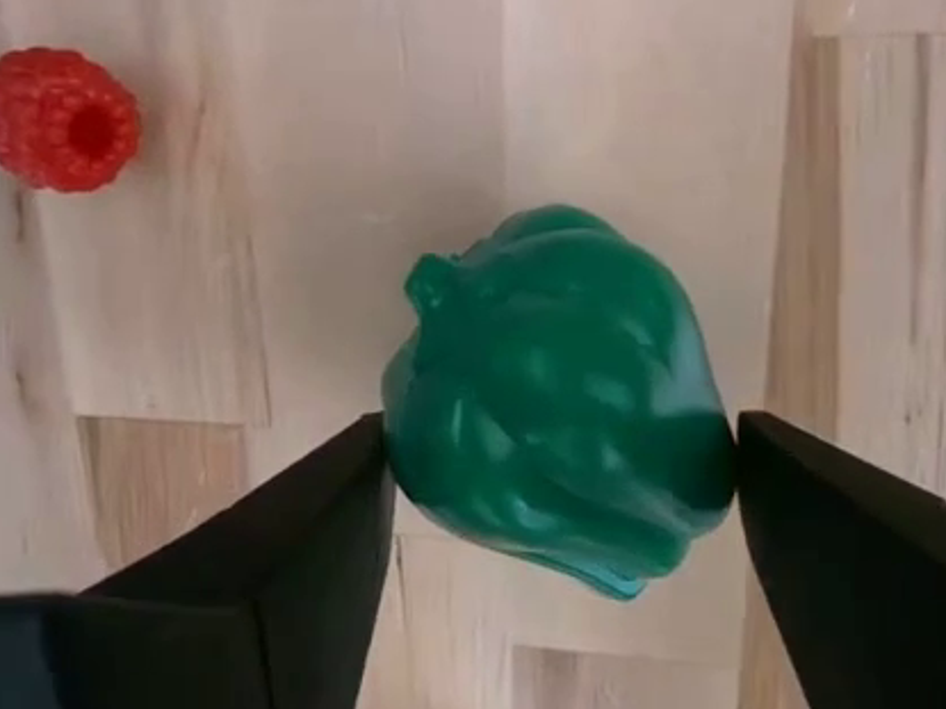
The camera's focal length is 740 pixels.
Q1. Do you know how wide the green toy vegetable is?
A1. Approximately 0.046 meters

